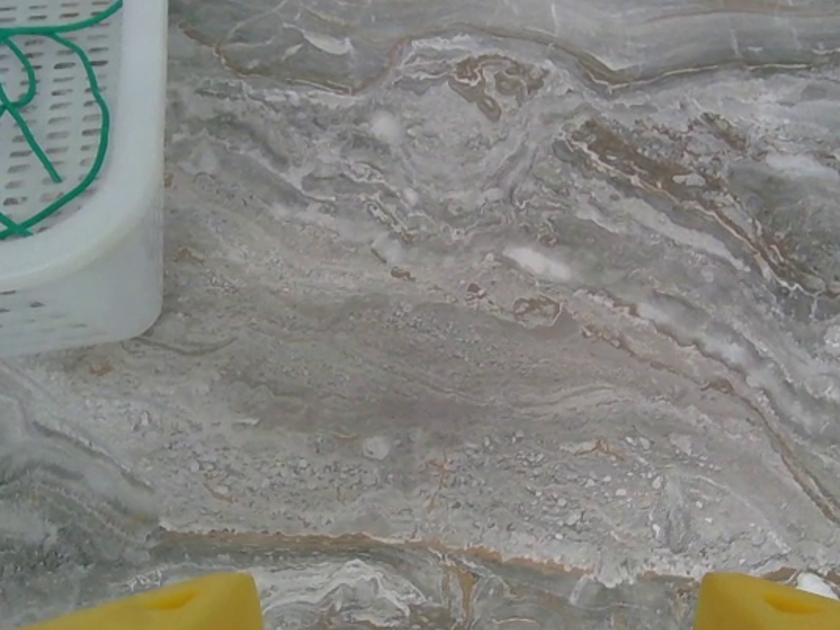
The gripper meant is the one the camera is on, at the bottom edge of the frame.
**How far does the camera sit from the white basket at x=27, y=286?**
approx. 0.155 m

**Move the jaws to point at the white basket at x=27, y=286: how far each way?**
0.114 m left; 0.026 m up

